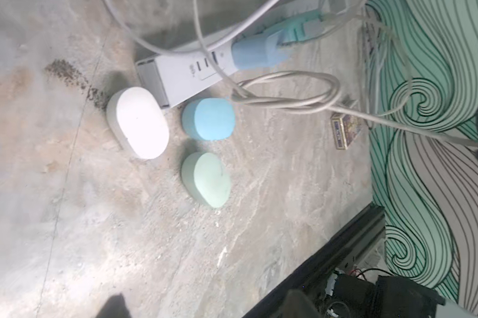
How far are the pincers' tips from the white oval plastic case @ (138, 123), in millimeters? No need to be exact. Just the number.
174
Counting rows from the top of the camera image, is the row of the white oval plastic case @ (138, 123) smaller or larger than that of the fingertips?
smaller
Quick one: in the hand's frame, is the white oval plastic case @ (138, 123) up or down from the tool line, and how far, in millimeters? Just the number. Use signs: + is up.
-21
